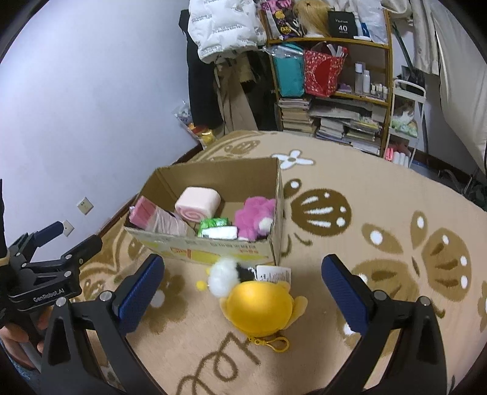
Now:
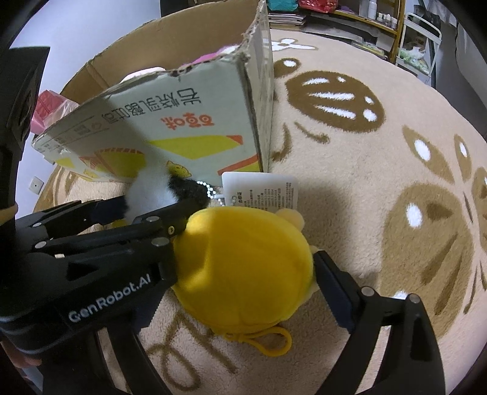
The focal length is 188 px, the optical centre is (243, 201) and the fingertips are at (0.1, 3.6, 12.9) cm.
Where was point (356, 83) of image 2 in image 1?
[337, 196]
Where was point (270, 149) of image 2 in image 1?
[280, 251]
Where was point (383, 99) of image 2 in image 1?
[354, 204]
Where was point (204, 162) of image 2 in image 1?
[249, 261]
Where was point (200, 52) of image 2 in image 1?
[240, 184]
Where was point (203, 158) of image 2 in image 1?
[250, 260]
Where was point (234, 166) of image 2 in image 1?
[263, 263]
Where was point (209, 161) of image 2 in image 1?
[251, 261]
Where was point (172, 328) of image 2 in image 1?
[225, 341]
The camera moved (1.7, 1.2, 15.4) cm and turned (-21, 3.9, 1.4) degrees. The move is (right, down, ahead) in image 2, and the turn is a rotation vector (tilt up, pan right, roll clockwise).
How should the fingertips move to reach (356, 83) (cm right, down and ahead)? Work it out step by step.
Match in image 1: (337, 196)
Lens distortion: too large to triangulate
Depth by eye: about 17.4 cm
Right of the camera: about 14.7 cm
Down from the camera: about -15.3 cm
Offset = (right, down, depth) - fingertips = (14.7, -15.3, 17.4) - (0.1, 3.6, 12.9) = (14.6, -18.9, 4.5) cm
Is that point where the fingertips would close? no
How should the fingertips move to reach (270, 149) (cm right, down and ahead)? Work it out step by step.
Match in image 1: (280, 251)
Lens distortion: too large to triangulate
Depth by eye: about 15.7 cm
Right of the camera: about 2.4 cm
Down from the camera: about -4.5 cm
Offset = (right, down, depth) - fingertips = (2.4, -4.5, 15.7) - (0.1, 3.6, 12.9) = (2.3, -8.1, 2.8) cm
Is that point where the fingertips would close? no
